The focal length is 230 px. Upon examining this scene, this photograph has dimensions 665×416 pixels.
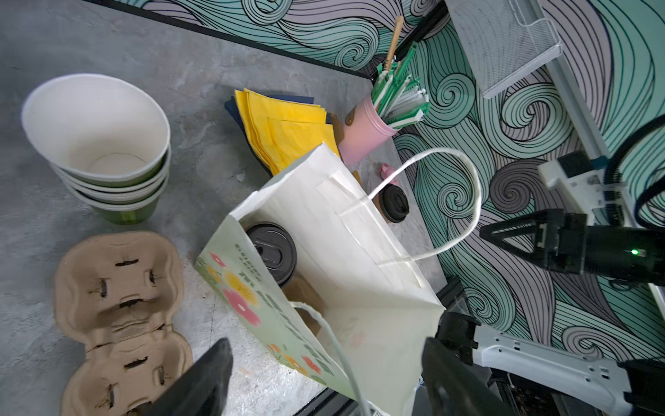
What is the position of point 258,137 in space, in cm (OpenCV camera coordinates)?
(-11.6, -12.0, 39.3)

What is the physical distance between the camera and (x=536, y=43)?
1.663ft

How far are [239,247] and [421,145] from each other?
79.7 centimetres

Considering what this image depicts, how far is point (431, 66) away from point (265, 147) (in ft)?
2.171

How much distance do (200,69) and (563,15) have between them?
0.801 meters

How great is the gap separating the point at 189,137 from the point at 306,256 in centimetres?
29.2

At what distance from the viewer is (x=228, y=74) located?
501mm

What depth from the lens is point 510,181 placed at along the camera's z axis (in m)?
0.649

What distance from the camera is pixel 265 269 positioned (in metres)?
0.161

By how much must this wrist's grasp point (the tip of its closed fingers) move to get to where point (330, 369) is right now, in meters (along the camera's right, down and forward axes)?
(0.003, 0.076, 0.109)

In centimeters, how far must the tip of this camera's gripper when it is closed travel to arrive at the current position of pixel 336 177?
16.3

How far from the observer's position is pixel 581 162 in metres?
0.292

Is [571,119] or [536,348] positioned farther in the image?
[571,119]

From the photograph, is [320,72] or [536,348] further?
[320,72]

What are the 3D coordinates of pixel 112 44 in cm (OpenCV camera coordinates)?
(-35.8, -26.5, 38.8)

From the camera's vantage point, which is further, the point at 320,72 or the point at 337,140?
the point at 320,72

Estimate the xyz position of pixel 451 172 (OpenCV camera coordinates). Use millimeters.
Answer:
(404, -127, 759)

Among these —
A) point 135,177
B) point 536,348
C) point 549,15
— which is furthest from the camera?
point 549,15

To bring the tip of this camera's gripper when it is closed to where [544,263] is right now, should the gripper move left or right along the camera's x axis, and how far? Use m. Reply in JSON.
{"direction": "right", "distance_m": 0.251}

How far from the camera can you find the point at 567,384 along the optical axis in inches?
14.11

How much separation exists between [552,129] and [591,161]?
0.384 meters

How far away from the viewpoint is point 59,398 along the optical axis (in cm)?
25.2

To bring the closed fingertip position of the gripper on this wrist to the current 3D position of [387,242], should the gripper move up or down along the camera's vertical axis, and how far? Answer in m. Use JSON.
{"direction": "up", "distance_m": 0.022}

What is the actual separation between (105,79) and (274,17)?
504mm

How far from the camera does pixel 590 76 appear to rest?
0.510 metres

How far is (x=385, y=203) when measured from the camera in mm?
524

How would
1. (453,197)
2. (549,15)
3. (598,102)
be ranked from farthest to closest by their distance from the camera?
(453,197) → (549,15) → (598,102)
